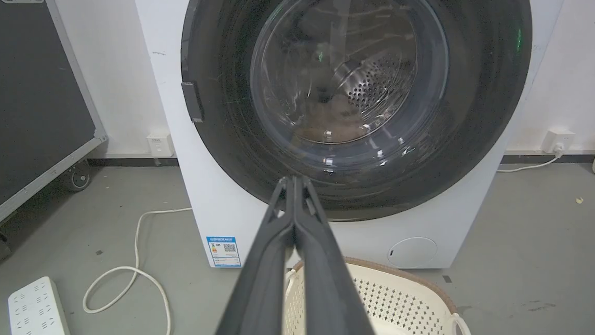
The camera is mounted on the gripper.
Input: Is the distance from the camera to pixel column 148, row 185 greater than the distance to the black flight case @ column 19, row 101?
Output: Yep.
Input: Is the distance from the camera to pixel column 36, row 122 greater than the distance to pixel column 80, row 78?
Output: Nope.
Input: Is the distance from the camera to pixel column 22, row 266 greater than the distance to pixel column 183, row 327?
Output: Yep.
